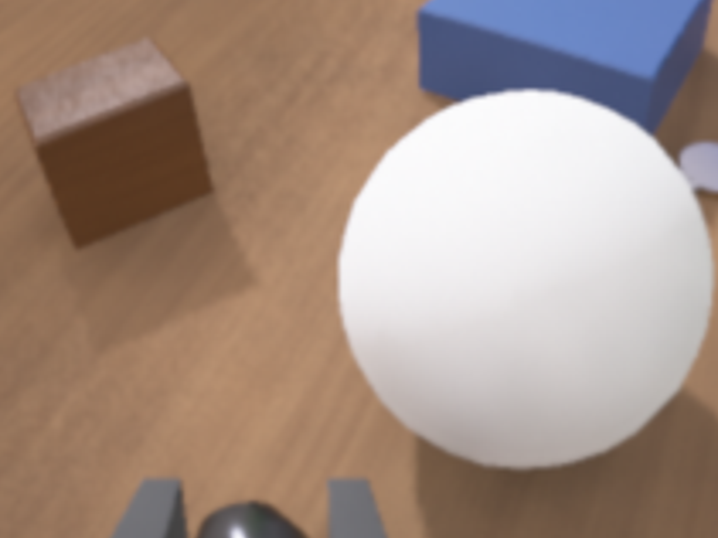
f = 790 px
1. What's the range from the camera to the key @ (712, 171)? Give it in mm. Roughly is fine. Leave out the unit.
195
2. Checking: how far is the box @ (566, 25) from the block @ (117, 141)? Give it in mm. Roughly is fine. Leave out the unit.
121
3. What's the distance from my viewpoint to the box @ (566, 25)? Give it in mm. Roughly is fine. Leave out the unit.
202
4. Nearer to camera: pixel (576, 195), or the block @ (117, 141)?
pixel (576, 195)
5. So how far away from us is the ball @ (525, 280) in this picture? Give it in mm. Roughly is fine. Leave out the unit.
104
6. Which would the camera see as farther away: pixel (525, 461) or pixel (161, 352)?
pixel (161, 352)
